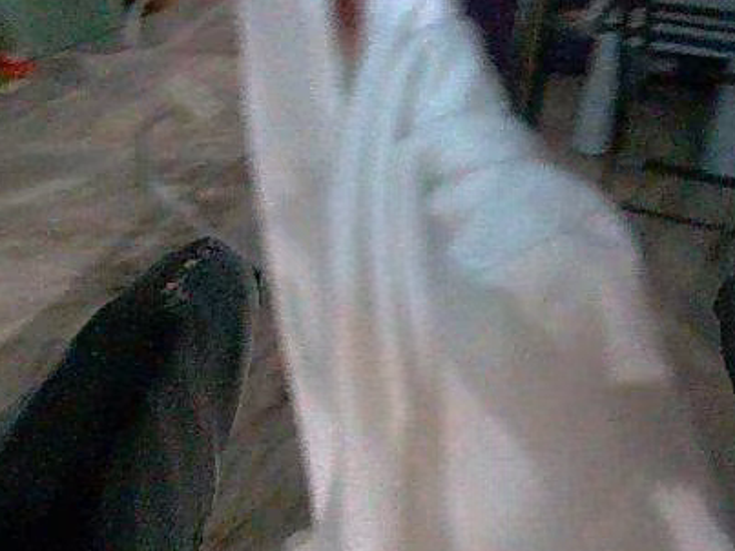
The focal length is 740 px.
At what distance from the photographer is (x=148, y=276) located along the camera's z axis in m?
0.09

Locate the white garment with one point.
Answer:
(445, 387)

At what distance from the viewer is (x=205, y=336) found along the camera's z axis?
0.269 feet

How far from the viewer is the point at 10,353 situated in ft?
3.40

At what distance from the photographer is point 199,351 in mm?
80
